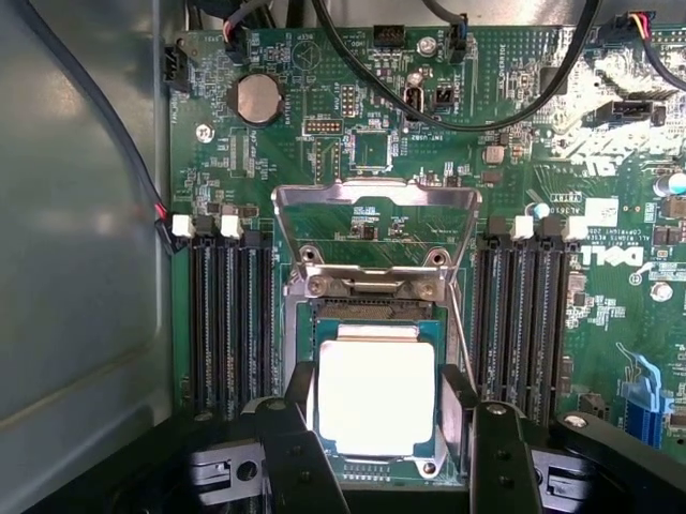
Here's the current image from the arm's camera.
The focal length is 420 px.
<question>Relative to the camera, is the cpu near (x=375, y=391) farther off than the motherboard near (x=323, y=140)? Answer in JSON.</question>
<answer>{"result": false}</answer>
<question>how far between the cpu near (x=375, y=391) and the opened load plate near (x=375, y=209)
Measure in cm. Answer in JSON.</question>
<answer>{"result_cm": 7.9}</answer>
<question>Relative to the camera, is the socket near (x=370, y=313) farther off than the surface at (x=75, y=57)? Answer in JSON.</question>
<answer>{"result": true}</answer>
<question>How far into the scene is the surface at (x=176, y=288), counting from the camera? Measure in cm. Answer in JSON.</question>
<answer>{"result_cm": 19.2}</answer>
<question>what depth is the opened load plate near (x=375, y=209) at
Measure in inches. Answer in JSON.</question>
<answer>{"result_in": 7.2}</answer>
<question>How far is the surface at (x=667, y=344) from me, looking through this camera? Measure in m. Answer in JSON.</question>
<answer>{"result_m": 0.179}</answer>
